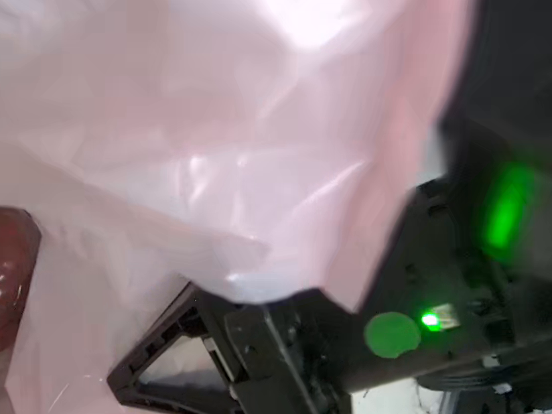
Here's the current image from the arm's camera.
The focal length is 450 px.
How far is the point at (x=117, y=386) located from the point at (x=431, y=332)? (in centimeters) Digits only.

13.0

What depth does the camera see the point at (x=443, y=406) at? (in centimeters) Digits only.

37.0

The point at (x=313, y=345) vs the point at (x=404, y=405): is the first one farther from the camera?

No.

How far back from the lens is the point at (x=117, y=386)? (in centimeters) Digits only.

18.7

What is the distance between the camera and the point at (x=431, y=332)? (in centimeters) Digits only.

13.8

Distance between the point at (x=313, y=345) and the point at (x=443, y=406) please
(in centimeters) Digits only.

27.3

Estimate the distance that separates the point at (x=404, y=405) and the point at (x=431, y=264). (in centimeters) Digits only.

25.3

